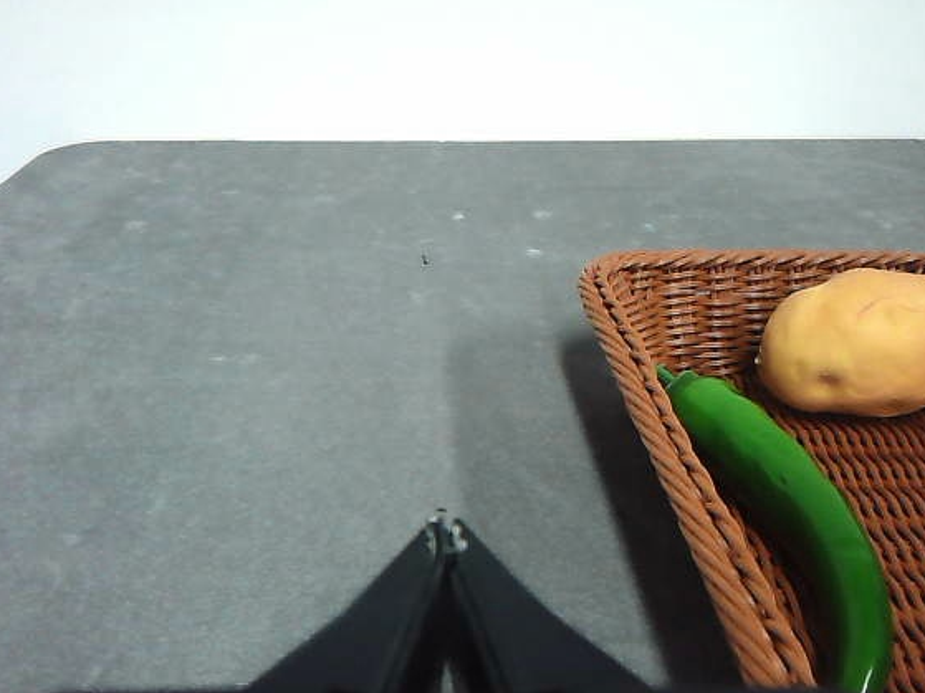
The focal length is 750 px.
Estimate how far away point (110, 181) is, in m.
0.62
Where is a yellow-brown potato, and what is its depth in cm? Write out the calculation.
Location: (869, 341)
Opposite edges: (860, 268), (860, 412)
Apparent span = 412 - 268 = 144 px
Actual span ≈ 6.3 cm
Distance from the camera = focal length * actual span / apparent span = 750 * 6.3 / 144 = 32.8 cm
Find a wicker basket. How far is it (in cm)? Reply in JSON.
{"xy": [692, 308], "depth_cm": 36.9}
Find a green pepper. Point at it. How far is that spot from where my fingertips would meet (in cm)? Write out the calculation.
Where the fingertips would meet: pixel (445, 544), depth ≈ 13.3 cm
Green pepper: pixel (766, 470), depth ≈ 26.9 cm
Ahead = object depth - fingertip depth = 26.9 - 13.3 = 13.6 cm
Right of the fingertips ≈ 11.4 cm
Down from the fingertips ≈ 0.1 cm
Distance = sqrt(ahead^2 + right^2 + down^2) = sqrt(13.6^2 + 11.4^2 + 0.1^2) = 17.7 cm
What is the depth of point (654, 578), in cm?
27.6
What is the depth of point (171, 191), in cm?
59.8
